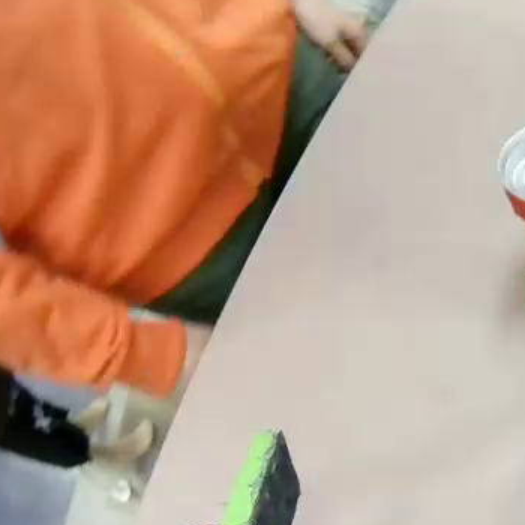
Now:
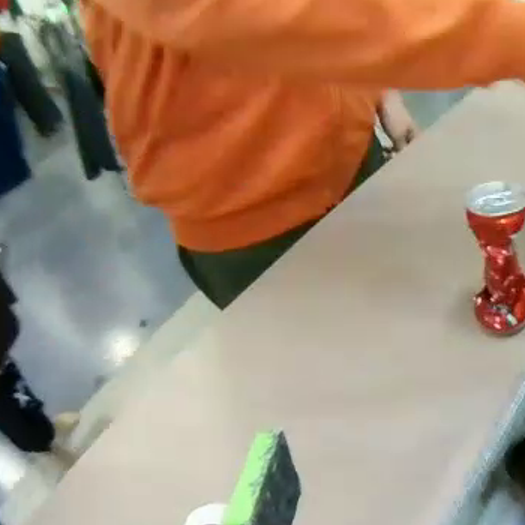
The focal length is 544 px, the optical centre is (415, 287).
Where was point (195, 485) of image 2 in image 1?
out of view
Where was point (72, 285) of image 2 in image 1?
hidden
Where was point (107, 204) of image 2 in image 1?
hidden
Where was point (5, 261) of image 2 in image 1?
out of view
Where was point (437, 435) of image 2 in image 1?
out of view
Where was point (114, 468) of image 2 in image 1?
out of view
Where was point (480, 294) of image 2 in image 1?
out of view
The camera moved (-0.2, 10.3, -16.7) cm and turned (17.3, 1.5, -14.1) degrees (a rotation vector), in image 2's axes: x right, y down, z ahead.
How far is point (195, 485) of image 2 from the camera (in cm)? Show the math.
Match in image 1: out of view, so can't triangulate
Depth ≈ 39.4 cm
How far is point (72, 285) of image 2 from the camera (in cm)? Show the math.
Match in image 1: hidden, so can't triangulate
Depth ≈ 196.6 cm
